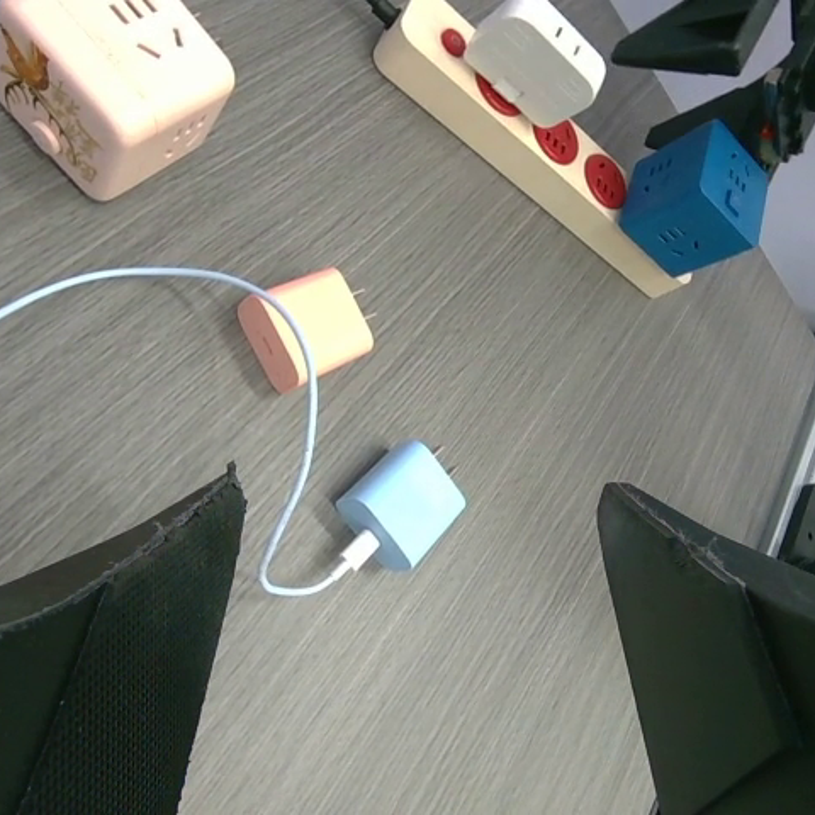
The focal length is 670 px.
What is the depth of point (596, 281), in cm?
44.1
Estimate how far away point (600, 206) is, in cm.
41.2
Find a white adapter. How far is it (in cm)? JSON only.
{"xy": [118, 85], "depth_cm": 22.2}
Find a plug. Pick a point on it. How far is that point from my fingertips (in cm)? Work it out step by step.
Where the fingertips would meet: at (426, 493), depth ≈ 14.9 cm
Plug: at (408, 501), depth ≈ 29.0 cm
Ahead = object depth − fingertip depth = 29.0 − 14.9 = 14.1 cm
Right of the fingertips ≈ -1.1 cm
Down from the fingertips ≈ 2.1 cm
Total distance = √(ahead² + right² + down²) = √(14.1² + (-1.1)² + 2.1²) = 14.3 cm
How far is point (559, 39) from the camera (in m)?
0.33
